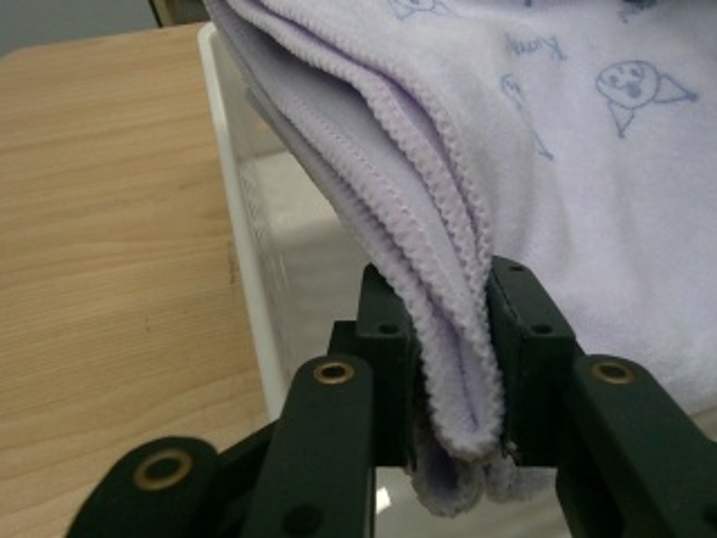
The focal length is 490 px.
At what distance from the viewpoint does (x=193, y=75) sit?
0.380 meters

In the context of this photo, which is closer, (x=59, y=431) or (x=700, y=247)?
(x=700, y=247)

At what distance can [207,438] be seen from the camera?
210 millimetres

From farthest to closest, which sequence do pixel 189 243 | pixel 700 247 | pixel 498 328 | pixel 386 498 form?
1. pixel 189 243
2. pixel 386 498
3. pixel 700 247
4. pixel 498 328

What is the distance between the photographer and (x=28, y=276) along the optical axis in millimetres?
268

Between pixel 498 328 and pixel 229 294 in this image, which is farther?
pixel 229 294

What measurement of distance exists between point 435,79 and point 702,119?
0.335 ft

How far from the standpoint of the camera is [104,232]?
286mm

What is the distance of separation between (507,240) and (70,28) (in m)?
1.393

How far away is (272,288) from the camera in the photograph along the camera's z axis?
0.609ft

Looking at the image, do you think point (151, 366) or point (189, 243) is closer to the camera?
point (151, 366)

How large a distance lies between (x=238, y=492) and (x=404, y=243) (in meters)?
0.048

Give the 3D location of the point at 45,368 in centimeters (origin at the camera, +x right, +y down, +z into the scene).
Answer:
(-14.4, 4.6, 23.5)

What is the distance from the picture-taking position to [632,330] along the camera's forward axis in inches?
4.63

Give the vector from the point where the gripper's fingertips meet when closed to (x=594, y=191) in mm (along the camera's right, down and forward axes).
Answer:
(52, -30, 27)

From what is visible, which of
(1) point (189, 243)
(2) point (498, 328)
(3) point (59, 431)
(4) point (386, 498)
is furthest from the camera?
(1) point (189, 243)

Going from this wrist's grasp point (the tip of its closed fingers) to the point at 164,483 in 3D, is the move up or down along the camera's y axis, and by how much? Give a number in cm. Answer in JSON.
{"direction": "down", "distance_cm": 1.6}

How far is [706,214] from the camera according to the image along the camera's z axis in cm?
13.6

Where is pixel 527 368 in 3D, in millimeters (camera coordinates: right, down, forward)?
(27, 16, 75)

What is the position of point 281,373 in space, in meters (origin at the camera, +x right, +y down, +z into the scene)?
(-0.022, 0.030, 0.142)

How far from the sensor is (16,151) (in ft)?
1.091

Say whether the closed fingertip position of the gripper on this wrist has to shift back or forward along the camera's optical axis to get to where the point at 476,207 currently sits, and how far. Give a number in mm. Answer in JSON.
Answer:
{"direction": "back", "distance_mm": 18}

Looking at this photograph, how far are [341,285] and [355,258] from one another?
0.063 feet

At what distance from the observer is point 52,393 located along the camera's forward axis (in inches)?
8.94

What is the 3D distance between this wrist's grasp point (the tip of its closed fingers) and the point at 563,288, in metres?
0.035

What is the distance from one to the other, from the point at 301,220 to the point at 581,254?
18.1cm

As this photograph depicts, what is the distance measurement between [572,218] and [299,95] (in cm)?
8.2
